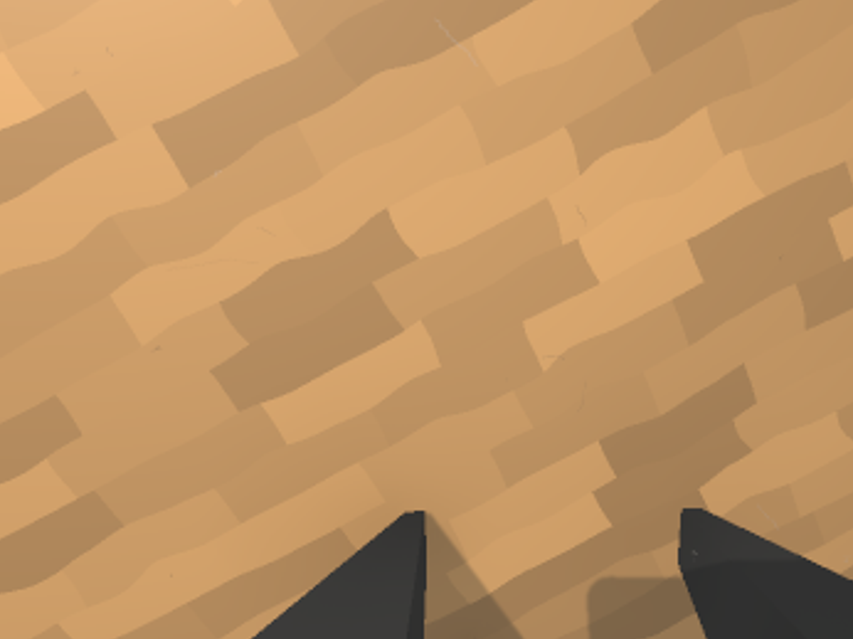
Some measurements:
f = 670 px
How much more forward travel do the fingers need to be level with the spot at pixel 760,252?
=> 1.1 centimetres
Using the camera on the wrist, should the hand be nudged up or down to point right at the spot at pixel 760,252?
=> Up
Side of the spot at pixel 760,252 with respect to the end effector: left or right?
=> Right
